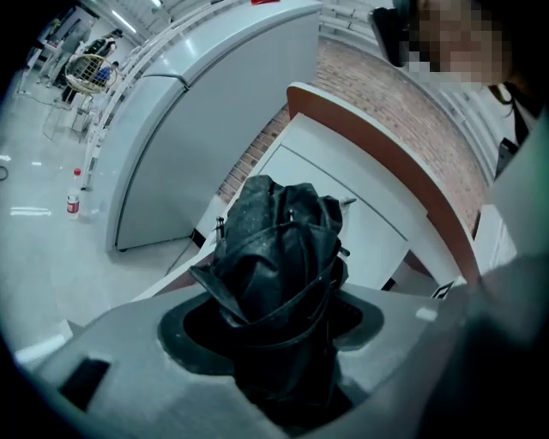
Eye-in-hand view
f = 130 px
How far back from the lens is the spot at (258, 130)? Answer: 0.676 m
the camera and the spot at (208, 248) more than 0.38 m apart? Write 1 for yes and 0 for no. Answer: 0
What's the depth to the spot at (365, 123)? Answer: 0.145 m
